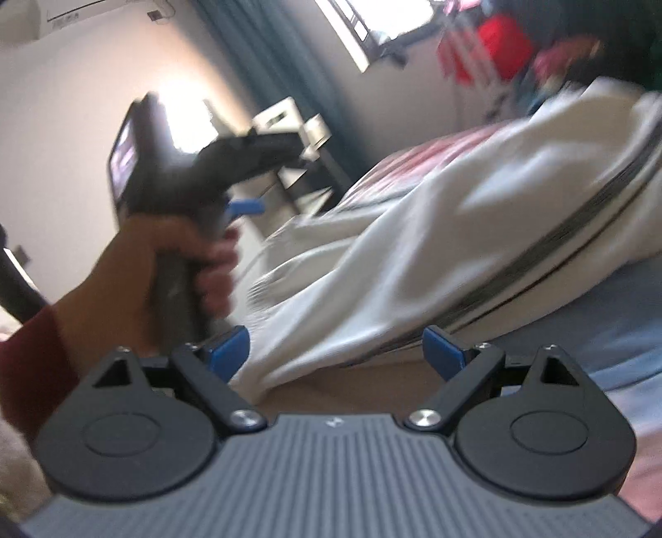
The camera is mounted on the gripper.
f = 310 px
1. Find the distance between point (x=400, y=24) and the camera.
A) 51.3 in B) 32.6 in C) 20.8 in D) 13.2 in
A
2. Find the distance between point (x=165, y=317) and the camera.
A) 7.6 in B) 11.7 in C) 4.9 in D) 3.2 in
A
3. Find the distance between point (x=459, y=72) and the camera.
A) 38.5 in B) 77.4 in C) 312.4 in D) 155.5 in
A
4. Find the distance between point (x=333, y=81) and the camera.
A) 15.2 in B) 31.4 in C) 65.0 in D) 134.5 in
C
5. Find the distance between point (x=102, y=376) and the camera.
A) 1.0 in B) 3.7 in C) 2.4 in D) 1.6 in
C
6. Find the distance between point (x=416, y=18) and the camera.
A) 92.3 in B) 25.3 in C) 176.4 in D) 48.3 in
D
